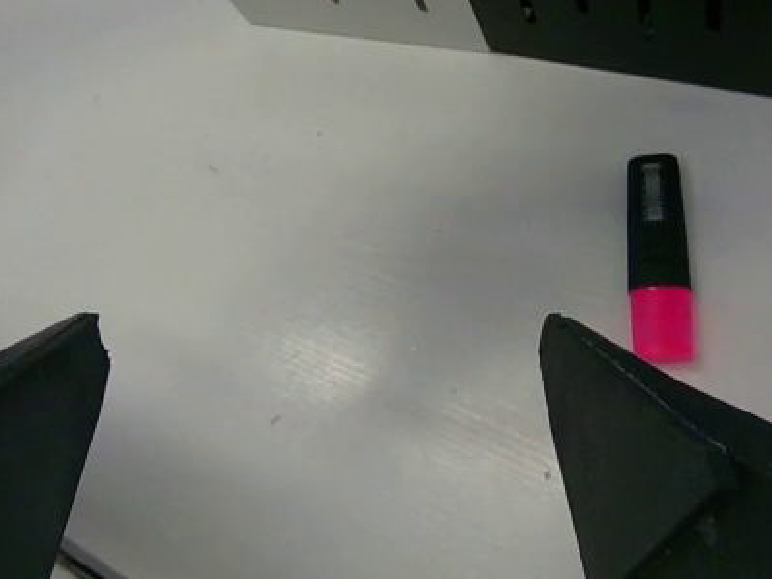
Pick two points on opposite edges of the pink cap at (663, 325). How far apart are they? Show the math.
Physical size ~ 2.5 cm
Edge pixels: (631, 325), (691, 325)
Size in pixels = 691 - 631 = 60 px
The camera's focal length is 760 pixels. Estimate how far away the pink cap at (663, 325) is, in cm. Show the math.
Distance from the camera = focal length * physical size / size in pixels = 760 * 2.5 / 60 = 31.7 cm
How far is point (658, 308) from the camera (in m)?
0.341
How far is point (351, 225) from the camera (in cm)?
44.2
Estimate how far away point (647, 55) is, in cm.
38.8
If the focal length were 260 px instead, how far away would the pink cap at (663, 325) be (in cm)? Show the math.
Distance from the camera = focal length * physical size / size in pixels = 260 * 2.5 / 60 = 10.8 cm
